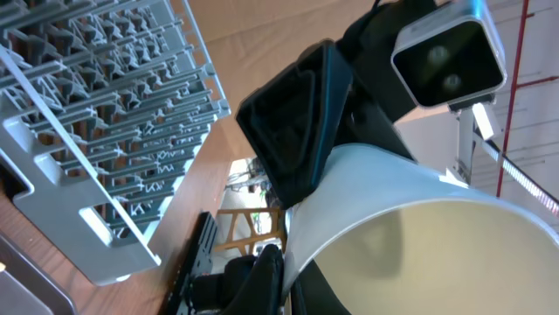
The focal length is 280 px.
In this image, the depth of the point at (x=385, y=252) is roughly 5 inches.
Relative to the camera, the point at (x=392, y=129) sits at a depth of 6 inches.
Judging by eye, the point at (x=119, y=295) is 16 inches from the camera.
Measured from the camera, the closer of the point at (x=480, y=147) and the point at (x=181, y=85) is the point at (x=181, y=85).
The estimated depth of the point at (x=70, y=28) from the camera is 15 inches.
Judging by eye, the point at (x=291, y=286) is 3 inches from the camera.
